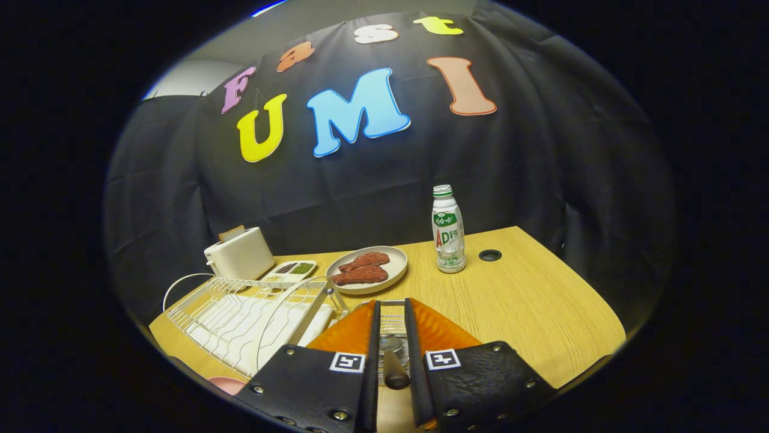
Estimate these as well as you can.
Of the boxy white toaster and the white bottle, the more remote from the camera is the boxy white toaster.
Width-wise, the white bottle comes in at 59mm.
